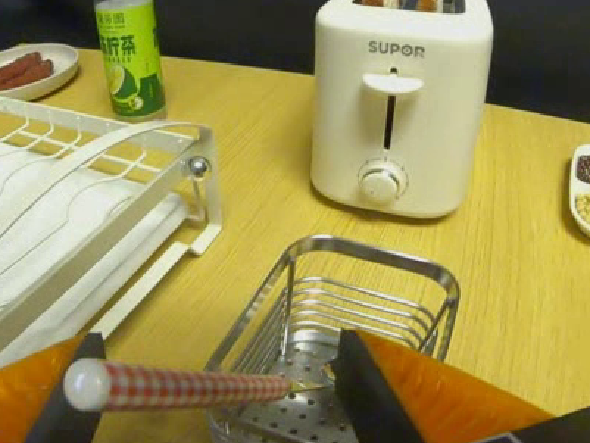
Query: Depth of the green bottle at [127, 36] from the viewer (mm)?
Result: 401
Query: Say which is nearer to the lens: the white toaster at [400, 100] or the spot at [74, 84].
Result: white toaster at [400, 100]
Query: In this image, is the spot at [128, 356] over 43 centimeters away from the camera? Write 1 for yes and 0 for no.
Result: 0
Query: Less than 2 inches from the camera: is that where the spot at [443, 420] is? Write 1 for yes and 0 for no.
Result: 0
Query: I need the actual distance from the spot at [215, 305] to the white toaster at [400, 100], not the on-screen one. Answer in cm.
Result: 18.6
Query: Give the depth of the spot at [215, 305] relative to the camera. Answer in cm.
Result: 29.2
